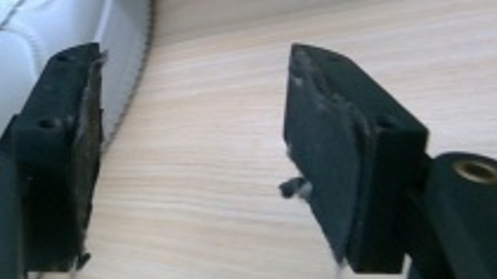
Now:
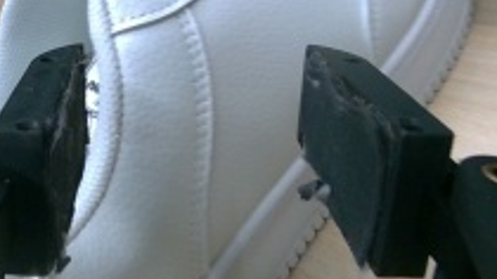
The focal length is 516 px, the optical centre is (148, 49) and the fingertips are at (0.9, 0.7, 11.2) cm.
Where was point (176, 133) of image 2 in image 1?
out of view
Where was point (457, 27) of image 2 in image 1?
[131, 55]
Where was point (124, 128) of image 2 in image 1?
out of view
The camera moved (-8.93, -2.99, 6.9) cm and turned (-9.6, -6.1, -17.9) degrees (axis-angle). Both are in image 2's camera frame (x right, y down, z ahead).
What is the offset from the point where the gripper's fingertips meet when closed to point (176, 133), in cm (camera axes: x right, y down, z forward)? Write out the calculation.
Same point in image 1: out of view, so can't triangulate
Depth by eye ≈ 12.6 cm
Right of the camera = (x - centre x) · depth / focal length = (176 - 148) · 12.6 / 516 = 0.7 cm
Down from the camera = (y - centre y) · depth / focal length = (133 - 49) · 12.6 / 516 = 2.1 cm
From the fingertips = (right, down, depth) - fingertips = (0.7, 2.1, 12.6) - (0.9, 0.7, 11.2) = (-0.2, 1.4, 1.4) cm
Is that point where the fingertips would close? maybe
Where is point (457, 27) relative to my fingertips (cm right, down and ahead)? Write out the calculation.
Same point in image 1: (131, 55)
Lens distortion: small
Corrected for the turn = (131, 55) rotated by (9.6, 6.1, 17.9) degrees = (198, -28)
Disparity in x = 198 - 457 = -259 px
Pixels from centre = 198 - 148 = 50 px
Depth = (focal length · move right - pixels from centre · move ahead) / disparity = (516 · (-8.93) - 50 · 6.9) / (-259) = (-4607.88 - 345) / (-259) = -4952.88 / (-259) = 19.1 cm
Right of the camera = (x - centre x) · depth / focal length = (457 - 148) · 19.1 / 516 = 11.4 cm
Down from the camera = (y - centre y) · depth / focal length = (27 - 49) · 19.1 / 516 = -0.8 cm
From the fingertips = (right, down, depth) - fingertips = (11.4, -0.8, 19.1) - (0.9, 0.7, 11.2) = (10.5, -1.5, 7.9) cm
Is that point where the fingertips would close? no
